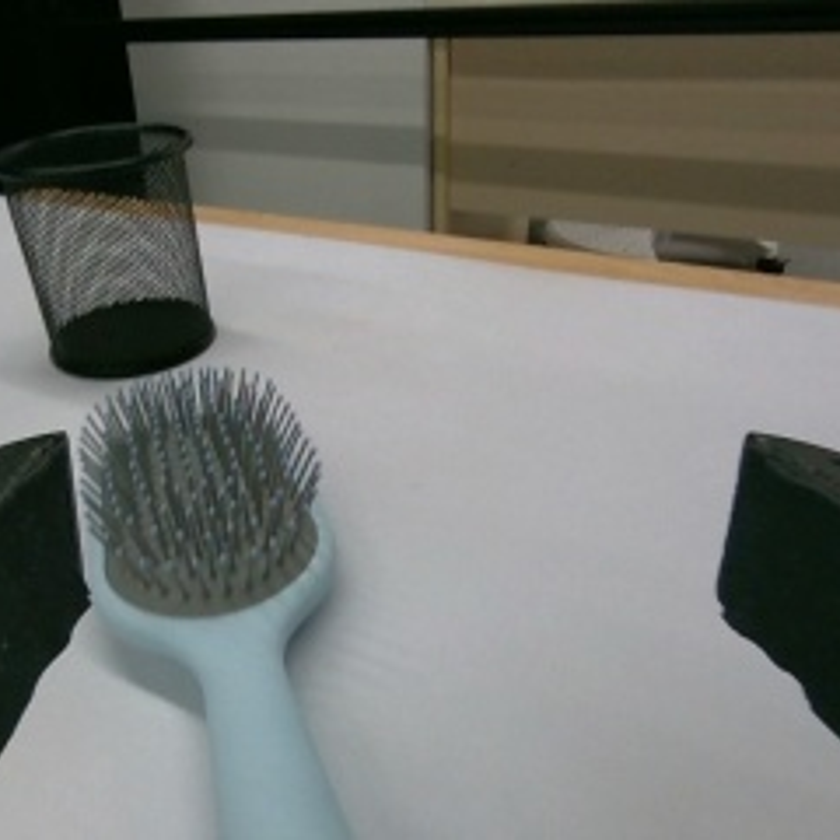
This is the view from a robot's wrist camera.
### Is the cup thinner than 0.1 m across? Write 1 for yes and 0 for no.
1

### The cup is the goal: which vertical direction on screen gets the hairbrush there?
up

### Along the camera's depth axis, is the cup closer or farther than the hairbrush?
farther

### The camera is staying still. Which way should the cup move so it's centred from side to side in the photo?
right

